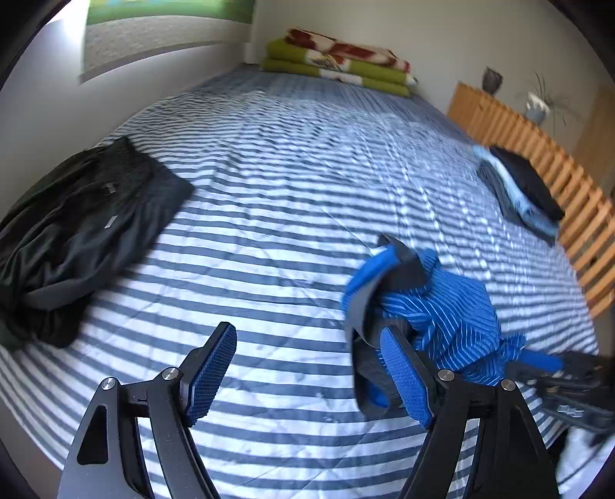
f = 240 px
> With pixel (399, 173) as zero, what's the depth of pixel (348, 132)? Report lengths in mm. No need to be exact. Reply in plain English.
Relative to the camera, pixel (348, 132) is deeper than pixel (399, 173) by 80 mm.
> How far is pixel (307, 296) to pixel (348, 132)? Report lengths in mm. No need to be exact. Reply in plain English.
The distance separating pixel (307, 296) and pixel (348, 132) is roughly 427 mm.
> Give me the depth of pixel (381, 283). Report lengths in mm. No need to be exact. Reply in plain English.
The distance between the lens and pixel (381, 283) is 164 mm.
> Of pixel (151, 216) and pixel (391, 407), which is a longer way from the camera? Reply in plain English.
Comparing pixel (151, 216) with pixel (391, 407), the object at greater depth is pixel (151, 216).
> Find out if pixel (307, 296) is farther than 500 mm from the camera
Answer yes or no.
no
